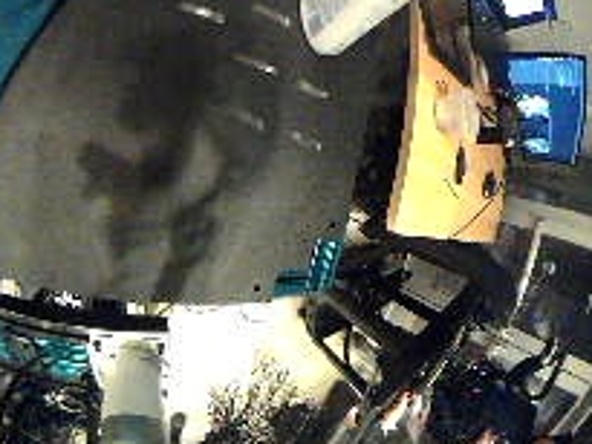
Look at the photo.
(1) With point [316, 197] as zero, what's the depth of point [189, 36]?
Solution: -11.9 cm.
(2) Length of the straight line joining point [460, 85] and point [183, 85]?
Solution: 71.3 cm.
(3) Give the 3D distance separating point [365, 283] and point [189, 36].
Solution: 143.8 cm.
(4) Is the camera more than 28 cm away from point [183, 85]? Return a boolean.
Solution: False
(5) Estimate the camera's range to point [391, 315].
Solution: 240.0 cm.
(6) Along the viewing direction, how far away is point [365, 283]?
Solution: 134.9 cm.
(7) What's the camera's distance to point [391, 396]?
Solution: 48.2 cm.
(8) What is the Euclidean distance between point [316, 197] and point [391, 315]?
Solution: 266.8 cm.
